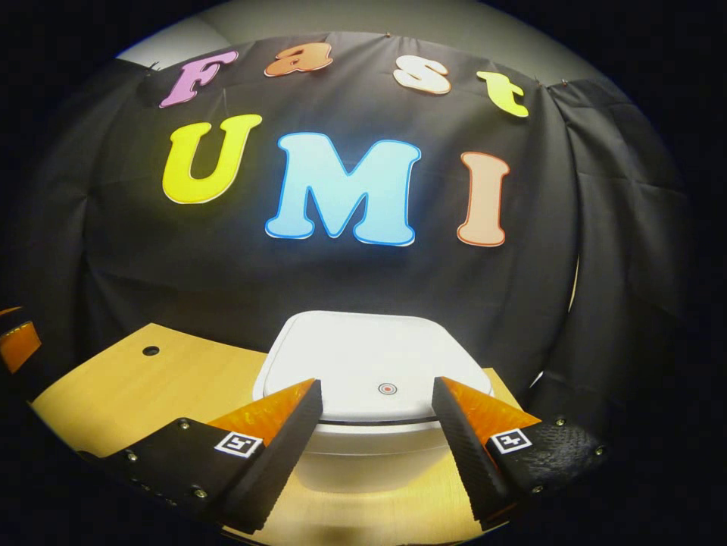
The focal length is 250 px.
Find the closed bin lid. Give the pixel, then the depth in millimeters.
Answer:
[372, 364], 186 millimeters

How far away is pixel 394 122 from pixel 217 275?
0.629m

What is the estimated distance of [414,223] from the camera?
0.551m

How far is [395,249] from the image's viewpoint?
22.07 inches

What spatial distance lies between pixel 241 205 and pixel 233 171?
109 mm

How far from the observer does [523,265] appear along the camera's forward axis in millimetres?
600

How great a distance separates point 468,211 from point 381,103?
40.5 cm

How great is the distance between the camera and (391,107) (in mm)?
486

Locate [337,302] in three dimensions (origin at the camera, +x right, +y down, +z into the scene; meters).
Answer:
(-0.064, 0.080, 0.579)

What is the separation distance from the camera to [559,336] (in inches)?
23.60

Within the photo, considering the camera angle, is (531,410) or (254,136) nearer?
(254,136)

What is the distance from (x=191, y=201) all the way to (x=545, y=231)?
1020 mm

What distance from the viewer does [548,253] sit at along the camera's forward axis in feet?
1.945

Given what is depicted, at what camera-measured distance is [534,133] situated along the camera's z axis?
51.7 cm

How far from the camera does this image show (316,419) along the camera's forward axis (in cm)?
11.8

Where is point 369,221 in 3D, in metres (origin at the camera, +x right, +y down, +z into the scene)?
(0.012, -0.132, 0.538)
